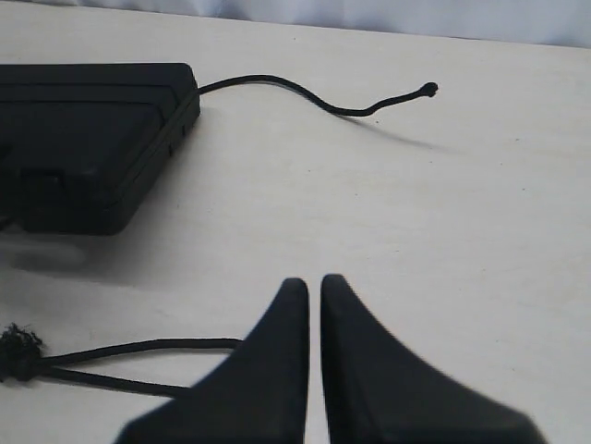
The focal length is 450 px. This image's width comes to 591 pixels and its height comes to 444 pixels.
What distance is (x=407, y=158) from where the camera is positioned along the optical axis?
466mm

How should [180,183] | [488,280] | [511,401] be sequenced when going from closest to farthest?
1. [511,401]
2. [488,280]
3. [180,183]

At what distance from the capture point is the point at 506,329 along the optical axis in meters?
0.354

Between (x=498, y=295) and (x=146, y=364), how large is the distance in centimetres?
28.0

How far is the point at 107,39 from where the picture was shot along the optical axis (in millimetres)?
599

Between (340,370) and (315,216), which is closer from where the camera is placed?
(340,370)

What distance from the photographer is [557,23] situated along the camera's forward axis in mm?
533

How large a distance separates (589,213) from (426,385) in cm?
43.5

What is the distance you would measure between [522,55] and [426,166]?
237mm

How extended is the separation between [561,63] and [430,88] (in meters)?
0.213

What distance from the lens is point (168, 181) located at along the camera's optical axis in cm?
44.7

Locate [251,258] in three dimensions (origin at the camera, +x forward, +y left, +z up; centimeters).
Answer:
(39.4, 3.7, -4.7)

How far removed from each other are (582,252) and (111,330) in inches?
15.59

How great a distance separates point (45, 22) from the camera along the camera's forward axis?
0.626m

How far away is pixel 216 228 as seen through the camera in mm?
413

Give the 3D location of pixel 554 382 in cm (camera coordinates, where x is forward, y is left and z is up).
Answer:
(33.0, -18.6, -12.8)

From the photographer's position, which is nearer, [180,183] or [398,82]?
[180,183]

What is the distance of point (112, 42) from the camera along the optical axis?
0.596 m

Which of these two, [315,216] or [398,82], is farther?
[398,82]

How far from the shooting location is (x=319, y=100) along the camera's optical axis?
1.686 ft

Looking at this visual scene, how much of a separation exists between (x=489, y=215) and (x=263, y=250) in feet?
0.690

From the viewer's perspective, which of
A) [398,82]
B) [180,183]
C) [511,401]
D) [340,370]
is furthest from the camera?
[398,82]

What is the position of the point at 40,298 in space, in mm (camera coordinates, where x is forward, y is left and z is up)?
(373, 206, -76)
